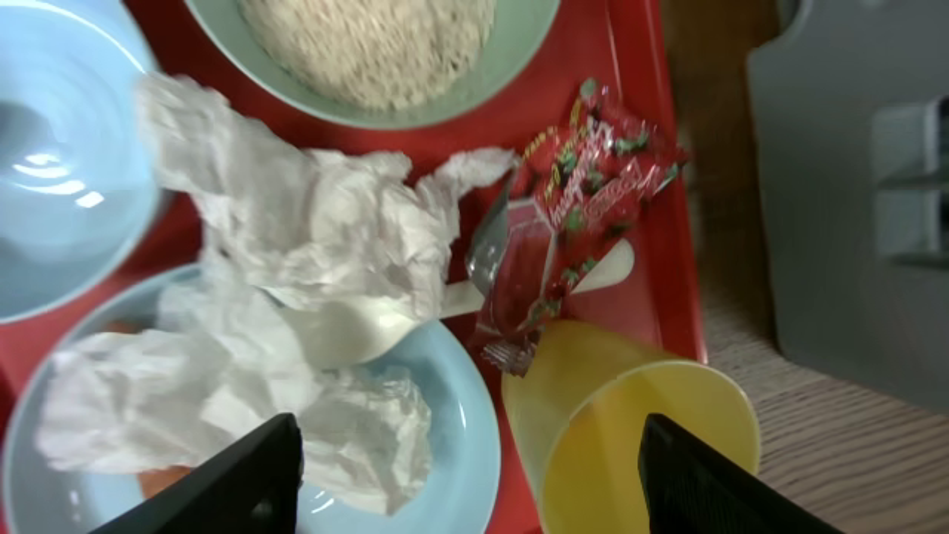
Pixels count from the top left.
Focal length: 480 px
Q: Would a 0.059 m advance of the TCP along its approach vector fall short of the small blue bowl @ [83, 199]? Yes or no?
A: yes
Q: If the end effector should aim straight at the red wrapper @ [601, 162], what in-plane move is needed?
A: 0.056 m to the right and 0.021 m up
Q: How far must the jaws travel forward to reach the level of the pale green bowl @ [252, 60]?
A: about 0.093 m
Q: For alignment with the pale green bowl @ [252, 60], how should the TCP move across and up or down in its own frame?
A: 0.069 m to the left and 0.065 m up
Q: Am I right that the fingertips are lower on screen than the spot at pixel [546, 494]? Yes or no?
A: no
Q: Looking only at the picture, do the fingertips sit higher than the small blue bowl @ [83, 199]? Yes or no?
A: no
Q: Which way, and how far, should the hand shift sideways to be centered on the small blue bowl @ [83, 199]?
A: 0.144 m to the left
